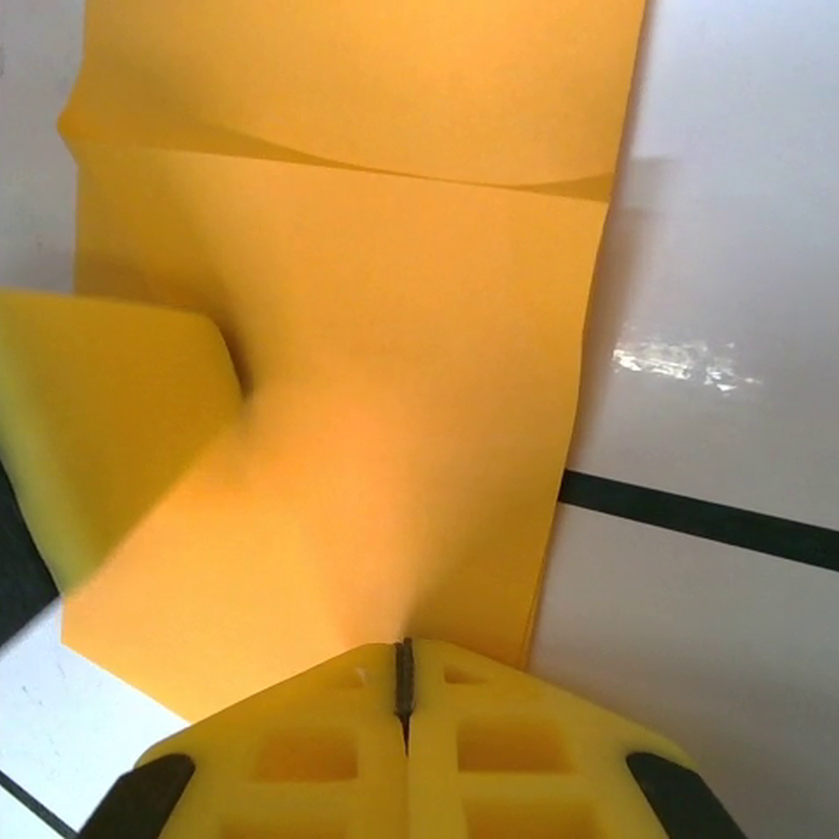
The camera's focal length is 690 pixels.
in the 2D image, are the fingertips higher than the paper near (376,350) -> no
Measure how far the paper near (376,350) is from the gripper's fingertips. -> 0.045 m
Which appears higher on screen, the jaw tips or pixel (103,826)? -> the jaw tips
